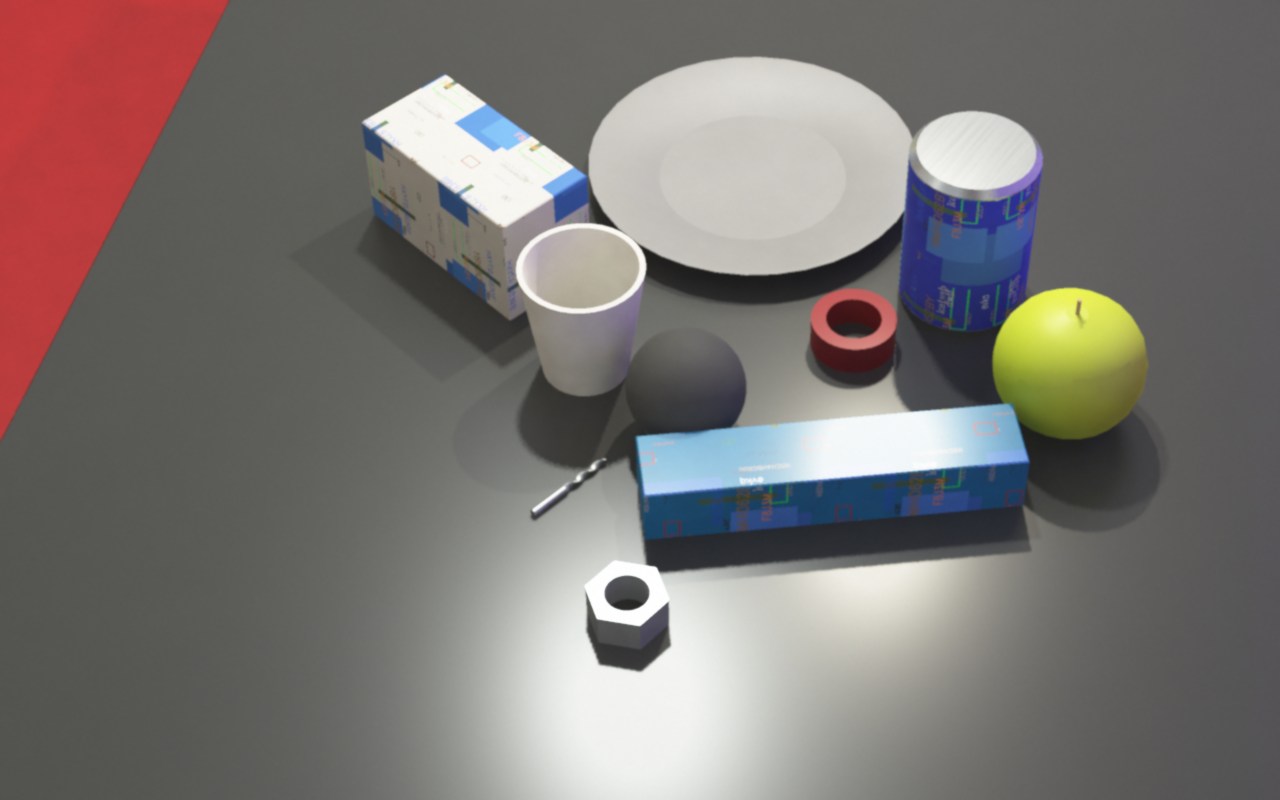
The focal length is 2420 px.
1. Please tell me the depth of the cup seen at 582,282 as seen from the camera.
~138 centimetres.
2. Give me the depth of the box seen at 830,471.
~128 centimetres.
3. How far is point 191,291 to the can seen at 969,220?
~46 centimetres.
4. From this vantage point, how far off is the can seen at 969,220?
~133 centimetres.
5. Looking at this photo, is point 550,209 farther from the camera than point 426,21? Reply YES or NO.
NO.
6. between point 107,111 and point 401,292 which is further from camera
Point 107,111.
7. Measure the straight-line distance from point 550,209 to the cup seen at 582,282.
~5 centimetres.
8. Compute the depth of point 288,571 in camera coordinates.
~129 centimetres.
